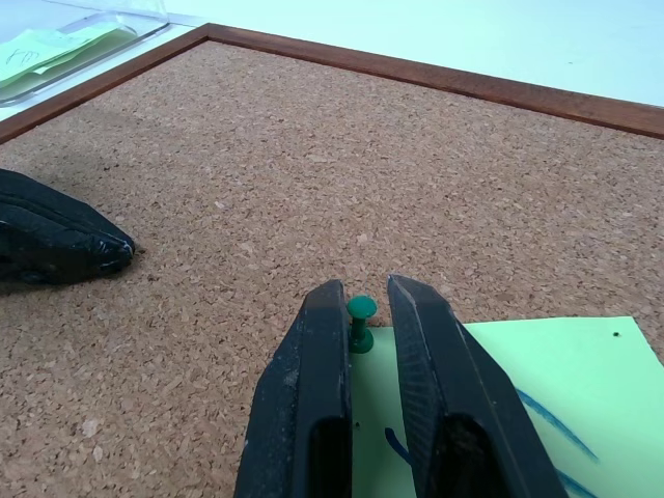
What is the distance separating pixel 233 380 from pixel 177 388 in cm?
1.4

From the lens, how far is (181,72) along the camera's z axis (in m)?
0.227

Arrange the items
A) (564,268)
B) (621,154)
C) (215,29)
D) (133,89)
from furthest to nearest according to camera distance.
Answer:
(215,29)
(133,89)
(621,154)
(564,268)

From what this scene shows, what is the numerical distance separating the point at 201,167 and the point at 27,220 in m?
0.064

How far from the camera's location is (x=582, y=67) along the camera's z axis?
0.631 feet

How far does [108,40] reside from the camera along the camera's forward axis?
0.282 m

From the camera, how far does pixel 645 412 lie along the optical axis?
0.277 feet

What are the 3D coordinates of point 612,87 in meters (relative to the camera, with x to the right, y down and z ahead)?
(0.123, -0.071, 0.178)

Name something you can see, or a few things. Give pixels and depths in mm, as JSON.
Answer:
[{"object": "green note", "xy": [560, 374], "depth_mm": 91}, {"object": "green pushpin", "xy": [360, 321], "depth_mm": 95}]

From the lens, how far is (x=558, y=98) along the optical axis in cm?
16.8

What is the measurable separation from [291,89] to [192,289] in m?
0.122

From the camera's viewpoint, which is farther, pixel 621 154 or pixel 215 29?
pixel 215 29

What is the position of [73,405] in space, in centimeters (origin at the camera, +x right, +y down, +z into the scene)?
(-6.1, 3.7, 9.7)

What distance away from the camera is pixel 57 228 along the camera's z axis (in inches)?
4.47

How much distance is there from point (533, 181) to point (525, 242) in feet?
0.097

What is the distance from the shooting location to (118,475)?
0.281ft

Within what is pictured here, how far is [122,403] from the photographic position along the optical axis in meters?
0.096

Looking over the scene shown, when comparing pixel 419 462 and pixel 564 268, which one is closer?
pixel 419 462
